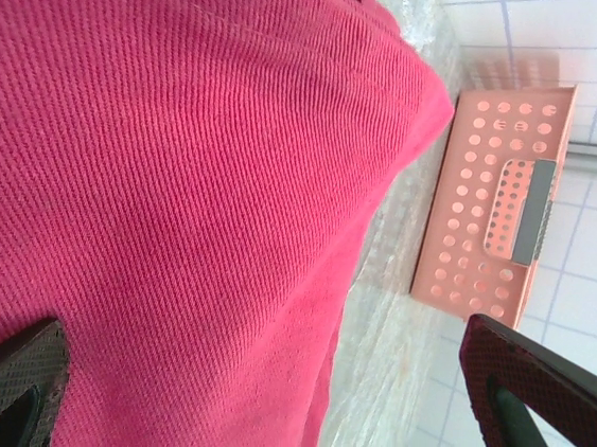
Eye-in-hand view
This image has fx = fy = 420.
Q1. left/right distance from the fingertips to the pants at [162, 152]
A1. left by 2.3 cm

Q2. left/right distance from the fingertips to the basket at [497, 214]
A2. right by 18.7 cm

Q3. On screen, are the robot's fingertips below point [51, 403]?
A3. no

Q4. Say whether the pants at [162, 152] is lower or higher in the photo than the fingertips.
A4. higher

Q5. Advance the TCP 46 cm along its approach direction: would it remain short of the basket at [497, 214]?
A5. no

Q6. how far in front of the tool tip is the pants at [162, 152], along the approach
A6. roughly 1.7 cm

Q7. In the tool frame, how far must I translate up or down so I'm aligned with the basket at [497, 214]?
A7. down by 8.6 cm

